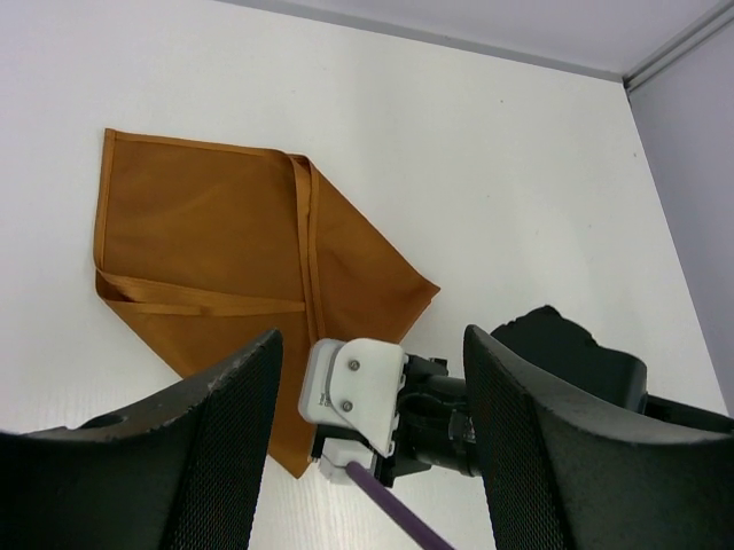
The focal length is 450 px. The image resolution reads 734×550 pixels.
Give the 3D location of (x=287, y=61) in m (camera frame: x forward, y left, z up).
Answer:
(0.517, 0.100, 0.250)

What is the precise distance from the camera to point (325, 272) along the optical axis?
46.2 centimetres

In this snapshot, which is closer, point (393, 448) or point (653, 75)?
point (393, 448)

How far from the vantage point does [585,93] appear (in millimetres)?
730

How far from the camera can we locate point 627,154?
732 mm

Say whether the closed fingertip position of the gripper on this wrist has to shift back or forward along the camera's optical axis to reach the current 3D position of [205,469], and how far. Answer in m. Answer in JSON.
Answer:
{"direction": "back", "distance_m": 0.064}

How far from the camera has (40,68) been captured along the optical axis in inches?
16.05

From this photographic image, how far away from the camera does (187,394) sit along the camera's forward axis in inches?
3.59

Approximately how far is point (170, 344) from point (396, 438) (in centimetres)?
22.8

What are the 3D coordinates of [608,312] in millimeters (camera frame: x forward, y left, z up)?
(613, -323, -48)

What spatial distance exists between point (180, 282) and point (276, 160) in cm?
16.3

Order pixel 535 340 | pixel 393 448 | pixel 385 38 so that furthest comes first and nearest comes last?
pixel 385 38 > pixel 393 448 > pixel 535 340

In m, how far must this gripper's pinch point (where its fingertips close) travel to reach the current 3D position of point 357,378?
0.077

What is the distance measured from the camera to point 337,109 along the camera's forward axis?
0.526m

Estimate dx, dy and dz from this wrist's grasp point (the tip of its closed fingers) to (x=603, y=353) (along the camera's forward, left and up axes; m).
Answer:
(0.038, -0.098, -0.013)

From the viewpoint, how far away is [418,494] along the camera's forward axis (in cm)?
43.9

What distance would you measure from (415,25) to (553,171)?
0.283 metres

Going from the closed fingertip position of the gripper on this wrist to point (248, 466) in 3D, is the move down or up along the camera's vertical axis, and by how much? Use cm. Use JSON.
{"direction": "down", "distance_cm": 2.9}

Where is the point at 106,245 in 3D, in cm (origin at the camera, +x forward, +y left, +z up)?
(38.7, 23.2, 2.7)

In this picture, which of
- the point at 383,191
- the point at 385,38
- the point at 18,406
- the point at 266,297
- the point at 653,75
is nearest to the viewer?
the point at 18,406

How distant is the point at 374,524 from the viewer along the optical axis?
1.360 ft

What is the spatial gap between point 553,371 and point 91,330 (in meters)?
0.355

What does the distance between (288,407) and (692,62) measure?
0.836 meters

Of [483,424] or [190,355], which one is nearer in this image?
[483,424]

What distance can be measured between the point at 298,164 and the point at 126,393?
10.79 inches

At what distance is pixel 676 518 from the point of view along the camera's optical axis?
0.048 meters

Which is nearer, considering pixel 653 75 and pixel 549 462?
pixel 549 462
